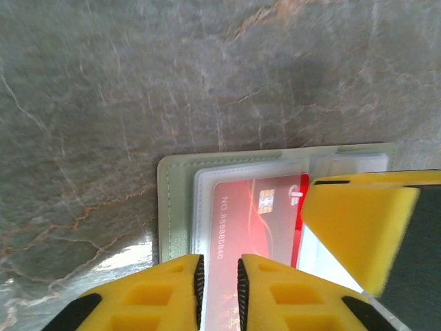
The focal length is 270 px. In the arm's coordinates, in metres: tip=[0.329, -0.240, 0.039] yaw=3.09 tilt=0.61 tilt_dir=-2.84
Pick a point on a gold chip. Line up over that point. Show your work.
Gold chip: at (266, 201)
Where the gripper would land: (189, 237)
Offset right in the image ≈ 0.038 m
Offset up in the image ≈ 0.009 m
Image right, in the arm's axes = (cos(yaw), sin(yaw)) = (cos(3.09), sin(3.09)) = (-0.999, 0.052)
Image up, in the arm's axes = (-sin(yaw), cos(yaw)) = (-0.052, -0.999)
Move = offset right × image right + offset up × image up = 0.038 × (-0.999, 0.052) + 0.009 × (-0.052, -0.999) = (-0.038, -0.007) m
Goal = tip + move = (0.329, -0.240) + (-0.038, -0.007) = (0.291, -0.247) m
Distance to move = √((-0.038)² + (-0.007)²) = 0.039 m
Lined up to begin with (within 0.02 m)? 0.039 ≥ 0.02, so no
